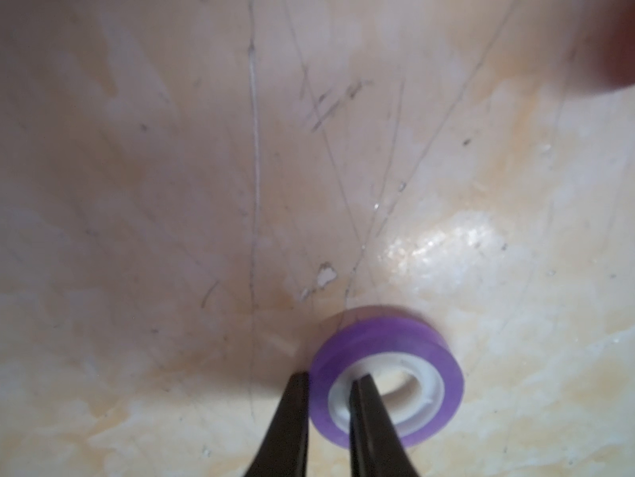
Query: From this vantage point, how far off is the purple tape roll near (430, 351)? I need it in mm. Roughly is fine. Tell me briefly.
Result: Depth: 86mm.
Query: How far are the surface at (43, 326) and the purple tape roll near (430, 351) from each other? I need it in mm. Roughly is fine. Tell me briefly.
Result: Somewhere around 118mm.
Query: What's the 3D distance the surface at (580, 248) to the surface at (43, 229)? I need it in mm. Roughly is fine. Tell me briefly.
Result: Just about 152mm.
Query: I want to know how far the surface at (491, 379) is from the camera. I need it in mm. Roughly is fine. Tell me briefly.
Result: About 100mm.
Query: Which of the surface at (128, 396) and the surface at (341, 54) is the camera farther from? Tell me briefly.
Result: The surface at (128, 396), by depth.
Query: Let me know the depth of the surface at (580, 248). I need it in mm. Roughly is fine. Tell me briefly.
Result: I'd say 79mm.
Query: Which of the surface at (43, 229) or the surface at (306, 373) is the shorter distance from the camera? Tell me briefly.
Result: That's the surface at (43, 229).
